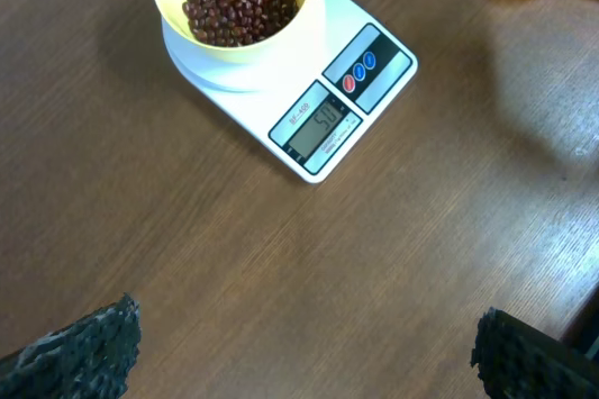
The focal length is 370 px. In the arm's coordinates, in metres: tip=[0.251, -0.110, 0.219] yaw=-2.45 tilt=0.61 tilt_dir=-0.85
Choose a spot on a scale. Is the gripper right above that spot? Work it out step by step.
Scale: at (309, 99)
Where the gripper would land: (316, 274)
Error right in the image: about -0.008 m
Error up in the image: about 0.152 m
Image right, in the arm's axes = (cos(yaw), sin(yaw)) = (cos(-2.45), sin(-2.45)) = (-0.770, -0.638)
Image up, in the arm's axes = (-sin(yaw), cos(yaw)) = (0.638, -0.770)
Move = error right * image right + error up * image up = -0.008 * (-0.770, -0.638) + 0.152 * (0.638, -0.770) = (0.103, -0.112) m
Target = tip + move = (0.251, -0.110) + (0.103, -0.112) = (0.354, -0.222) m
Distance to move = sqrt(0.103^2 + (-0.112)^2) = 0.152 m
Lined up (within 0.02 m)? 0.152 >= 0.02, so no
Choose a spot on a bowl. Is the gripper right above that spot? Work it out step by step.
Bowl: at (257, 52)
Where the gripper would land: (316, 274)
Error right in the image: about -0.046 m
Error up in the image: about 0.170 m
Image right, in the arm's axes = (cos(yaw), sin(yaw)) = (cos(-2.45), sin(-2.45)) = (-0.770, -0.638)
Image up, in the arm's axes = (-sin(yaw), cos(yaw)) = (0.638, -0.770)
Move = error right * image right + error up * image up = -0.046 * (-0.770, -0.638) + 0.170 * (0.638, -0.770) = (0.144, -0.102) m
Target = tip + move = (0.251, -0.110) + (0.144, -0.102) = (0.395, -0.212) m
Distance to move = sqrt(0.144^2 + (-0.102)^2) = 0.176 m
Lined up (within 0.02 m)? 0.176 >= 0.02, so no
